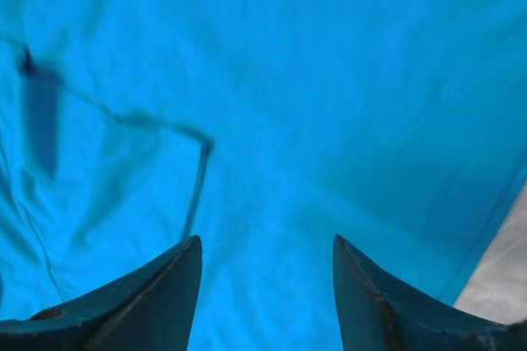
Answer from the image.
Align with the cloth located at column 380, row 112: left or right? Right.
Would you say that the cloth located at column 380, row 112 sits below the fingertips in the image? No.
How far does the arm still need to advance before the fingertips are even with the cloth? 5.6 cm.
